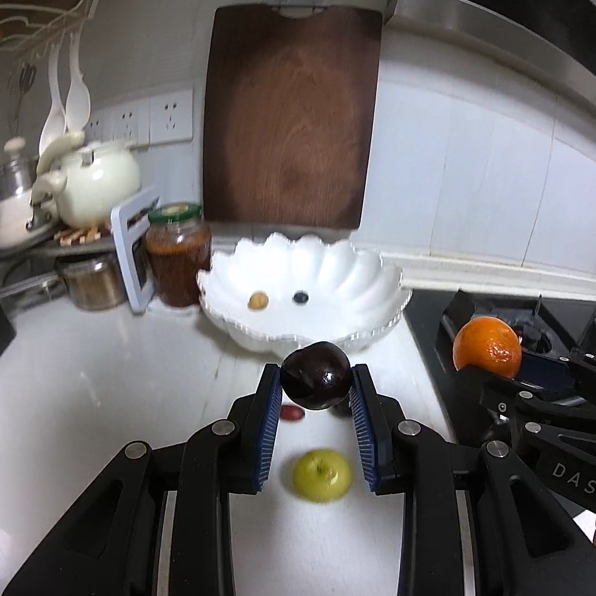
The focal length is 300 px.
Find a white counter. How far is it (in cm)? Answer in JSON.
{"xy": [77, 394], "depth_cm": 25.9}
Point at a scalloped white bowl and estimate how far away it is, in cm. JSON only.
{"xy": [367, 268], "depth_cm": 47.9}
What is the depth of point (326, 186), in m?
0.453
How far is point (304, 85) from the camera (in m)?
0.367
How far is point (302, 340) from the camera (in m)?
0.282
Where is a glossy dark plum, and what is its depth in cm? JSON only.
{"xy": [316, 375], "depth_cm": 11.1}
